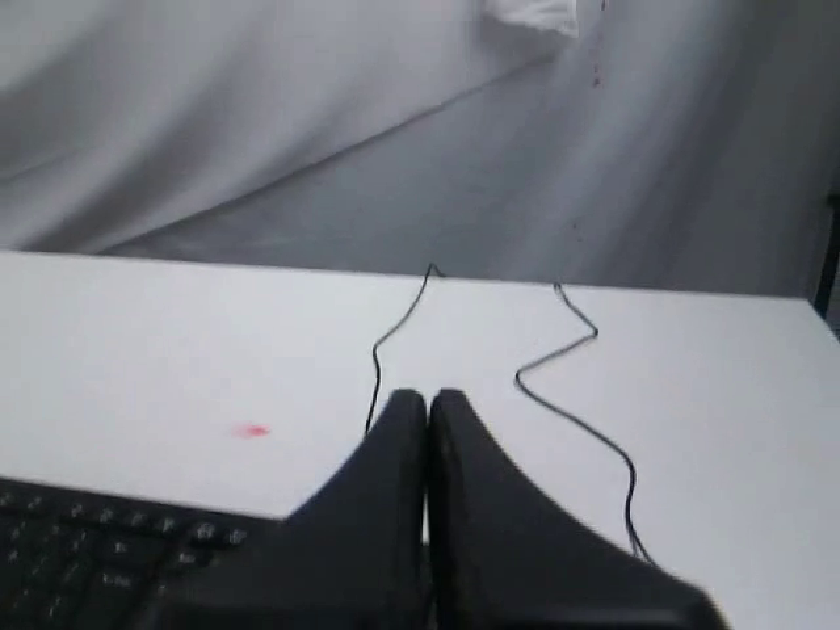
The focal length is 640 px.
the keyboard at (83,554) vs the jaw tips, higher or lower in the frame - lower
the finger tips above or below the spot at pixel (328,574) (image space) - above
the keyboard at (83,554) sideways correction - 172 mm to the left
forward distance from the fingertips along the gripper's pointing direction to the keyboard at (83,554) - 168 mm
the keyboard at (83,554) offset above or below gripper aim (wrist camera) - 172 mm down
